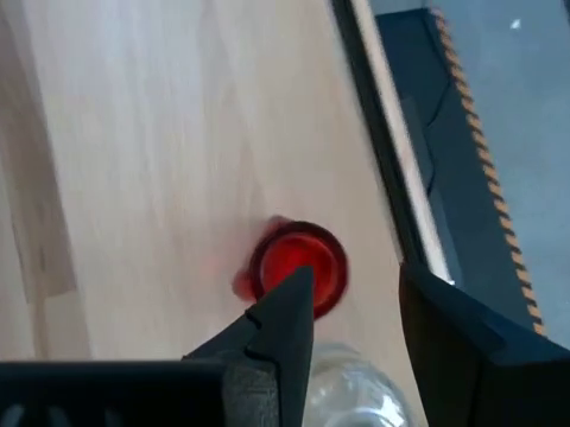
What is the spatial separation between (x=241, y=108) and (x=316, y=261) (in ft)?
0.428

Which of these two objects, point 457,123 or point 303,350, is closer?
point 303,350

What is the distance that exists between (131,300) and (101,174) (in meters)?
0.080

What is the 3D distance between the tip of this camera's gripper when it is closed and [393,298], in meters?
0.155

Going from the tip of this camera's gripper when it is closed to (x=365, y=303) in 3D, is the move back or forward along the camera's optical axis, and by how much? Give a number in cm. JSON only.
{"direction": "forward", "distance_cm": 14.0}

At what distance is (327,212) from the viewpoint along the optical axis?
256 millimetres

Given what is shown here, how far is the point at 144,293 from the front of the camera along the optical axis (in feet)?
0.794

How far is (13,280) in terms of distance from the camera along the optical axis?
377mm

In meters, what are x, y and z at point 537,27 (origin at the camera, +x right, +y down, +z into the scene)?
(0.982, -0.726, 1.404)

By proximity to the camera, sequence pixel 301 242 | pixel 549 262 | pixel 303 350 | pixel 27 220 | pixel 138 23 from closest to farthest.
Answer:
pixel 303 350 < pixel 301 242 < pixel 138 23 < pixel 27 220 < pixel 549 262

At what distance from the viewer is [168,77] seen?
0.862ft

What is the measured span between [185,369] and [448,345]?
0.053 m

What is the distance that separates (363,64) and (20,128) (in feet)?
1.155

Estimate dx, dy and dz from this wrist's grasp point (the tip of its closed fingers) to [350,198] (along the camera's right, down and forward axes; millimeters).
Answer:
(24, -29, 150)

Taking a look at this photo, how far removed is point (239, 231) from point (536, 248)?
1.377m

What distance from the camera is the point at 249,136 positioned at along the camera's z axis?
260 millimetres

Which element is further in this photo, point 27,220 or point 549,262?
point 549,262

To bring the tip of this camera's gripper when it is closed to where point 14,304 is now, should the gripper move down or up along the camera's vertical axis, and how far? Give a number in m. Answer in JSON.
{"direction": "down", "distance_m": 0.064}

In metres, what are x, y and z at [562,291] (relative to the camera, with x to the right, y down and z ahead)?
(0.973, 0.274, 1.256)

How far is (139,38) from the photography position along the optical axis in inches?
10.45

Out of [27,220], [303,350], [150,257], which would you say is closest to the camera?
[303,350]

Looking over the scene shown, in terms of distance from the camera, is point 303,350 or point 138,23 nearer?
point 303,350

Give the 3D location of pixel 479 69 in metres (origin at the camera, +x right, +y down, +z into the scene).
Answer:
(0.718, -0.534, 1.357)

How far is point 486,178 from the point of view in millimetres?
1279

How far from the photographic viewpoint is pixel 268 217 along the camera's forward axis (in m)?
0.253

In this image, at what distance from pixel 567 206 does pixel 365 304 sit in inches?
56.69

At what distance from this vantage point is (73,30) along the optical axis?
263 millimetres
